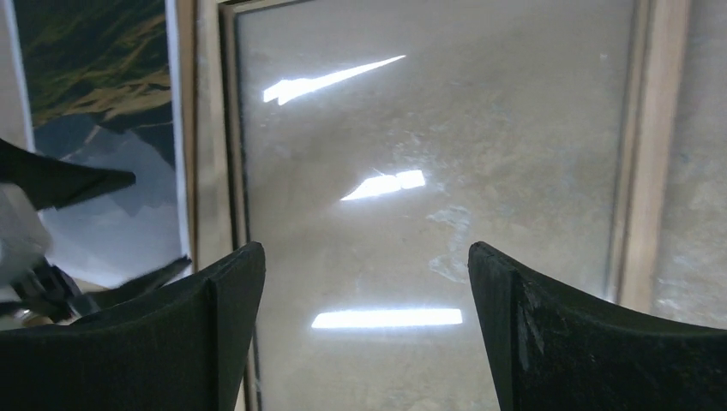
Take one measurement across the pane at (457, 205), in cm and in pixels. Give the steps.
Actual size ≈ 29.1 cm
Endpoints: (249, 205), (611, 205)
Apparent size = 611 − 249 = 362 px
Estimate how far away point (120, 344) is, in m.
0.06
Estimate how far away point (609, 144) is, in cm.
22.5
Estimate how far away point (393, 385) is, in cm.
31.9
